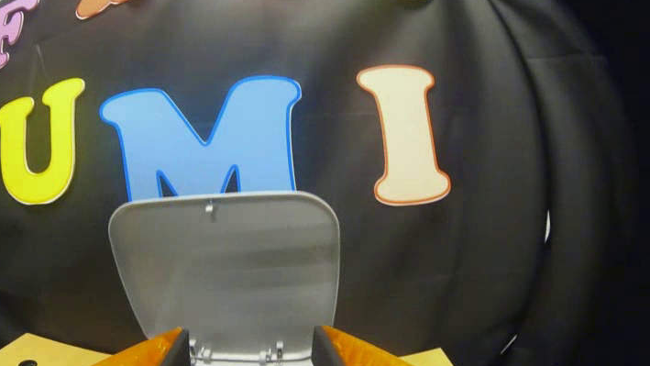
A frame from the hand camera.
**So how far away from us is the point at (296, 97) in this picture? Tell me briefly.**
Approximately 47.4 centimetres.

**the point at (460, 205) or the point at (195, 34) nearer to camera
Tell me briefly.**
It's the point at (195, 34).

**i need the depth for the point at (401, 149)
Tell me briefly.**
Close to 52.2 centimetres.

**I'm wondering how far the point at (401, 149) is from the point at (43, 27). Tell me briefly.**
roughly 87.6 centimetres

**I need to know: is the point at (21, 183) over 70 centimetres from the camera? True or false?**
False.

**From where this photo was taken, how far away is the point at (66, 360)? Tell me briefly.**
I'd estimate 31.7 centimetres.

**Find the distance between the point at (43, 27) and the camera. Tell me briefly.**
The point at (43, 27) sits about 34.8 centimetres away.

